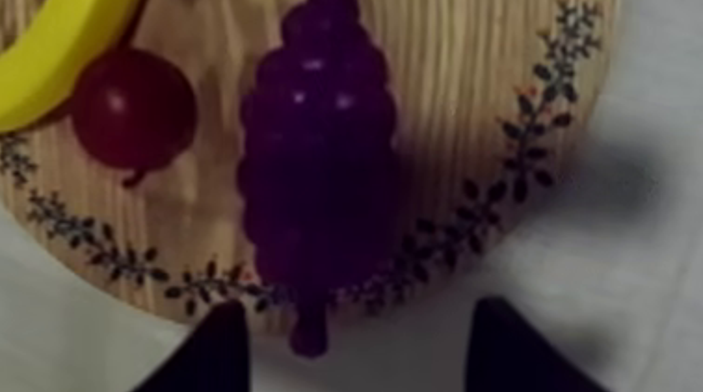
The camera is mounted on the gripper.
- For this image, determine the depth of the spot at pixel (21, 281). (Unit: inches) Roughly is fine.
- 14 in
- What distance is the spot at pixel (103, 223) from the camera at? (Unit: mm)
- 328 mm
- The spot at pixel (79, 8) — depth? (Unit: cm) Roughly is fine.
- 28 cm
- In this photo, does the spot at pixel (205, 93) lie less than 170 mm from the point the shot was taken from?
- no
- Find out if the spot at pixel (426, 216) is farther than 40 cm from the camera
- no
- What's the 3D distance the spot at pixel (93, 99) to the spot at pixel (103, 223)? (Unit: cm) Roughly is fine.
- 8 cm
